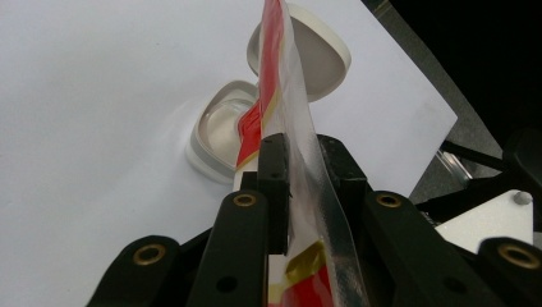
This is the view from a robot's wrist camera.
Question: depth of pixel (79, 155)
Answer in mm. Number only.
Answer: 273

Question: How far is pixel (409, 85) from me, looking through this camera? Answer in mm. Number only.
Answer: 445

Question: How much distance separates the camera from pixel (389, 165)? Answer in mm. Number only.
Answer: 406

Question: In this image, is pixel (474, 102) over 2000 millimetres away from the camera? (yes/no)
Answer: No.

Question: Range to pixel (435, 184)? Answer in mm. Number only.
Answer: 1301

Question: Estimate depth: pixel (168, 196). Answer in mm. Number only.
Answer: 295

